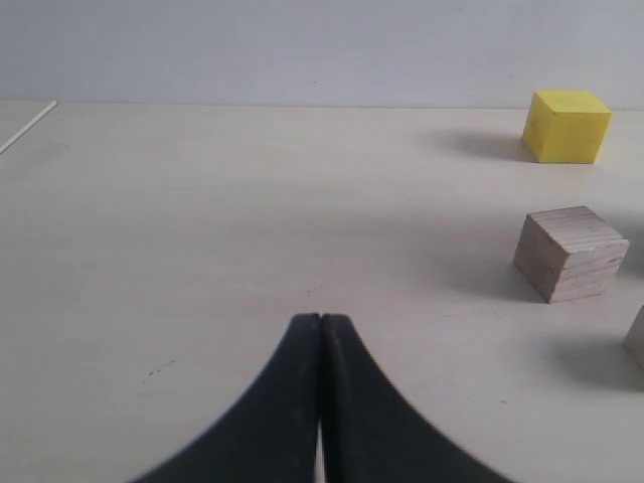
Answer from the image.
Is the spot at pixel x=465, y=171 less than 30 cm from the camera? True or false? false
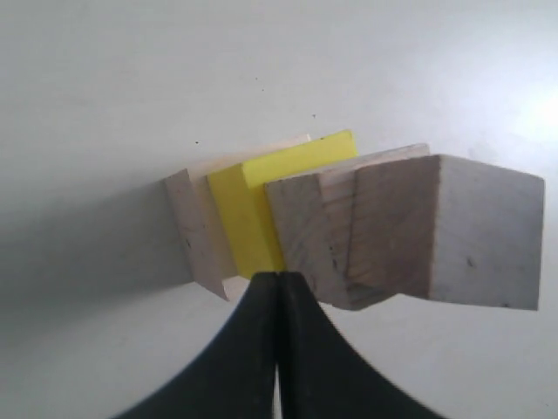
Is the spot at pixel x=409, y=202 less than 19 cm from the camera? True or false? true
